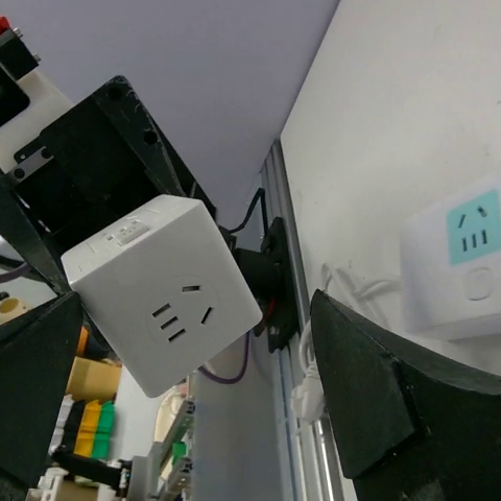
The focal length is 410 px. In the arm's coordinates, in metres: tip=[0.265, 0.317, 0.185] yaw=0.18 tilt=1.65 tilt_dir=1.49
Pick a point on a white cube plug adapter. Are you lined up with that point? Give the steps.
White cube plug adapter: pixel (158, 281)
Spot straight below the gripper: (195, 299)
Gap right in the image: about -0.003 m
Gap up in the image: about 0.009 m
Image right, in the arm's axes = (cos(yaw), sin(yaw)) = (cos(0.18), sin(0.18)) = (0.984, 0.179)
Image up, in the arm's axes = (-sin(yaw), cos(yaw)) = (-0.179, 0.984)
Move = gap right * image right + gap up * image up = -0.003 * (0.984, 0.179) + 0.009 * (-0.179, 0.984) = (-0.005, 0.008) m
Target = tip + move = (0.265, 0.317) + (-0.005, 0.008) = (0.260, 0.325) m
Length of the move = sqrt((-0.005)^2 + 0.008^2) = 0.009 m
Lined up (within 0.02 m)? 0.009 < 0.02, so yes
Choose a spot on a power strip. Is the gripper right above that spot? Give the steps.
Power strip: pixel (467, 247)
Spot straight below the gripper: (195, 299)
Gap right in the image: about 0.022 m
Gap up in the image: about 0.068 m
Image right, in the arm's axes = (cos(yaw), sin(yaw)) = (cos(0.18), sin(0.18)) = (0.984, 0.179)
Image up, in the arm's axes = (-sin(yaw), cos(yaw)) = (-0.179, 0.984)
Move = gap right * image right + gap up * image up = 0.022 * (0.984, 0.179) + 0.068 * (-0.179, 0.984) = (0.009, 0.071) m
Target = tip + move = (0.265, 0.317) + (0.009, 0.071) = (0.274, 0.388) m
Length of the move = sqrt(0.009^2 + 0.071^2) = 0.072 m
Lined up (within 0.02 m)? 0.072 >= 0.02, so no
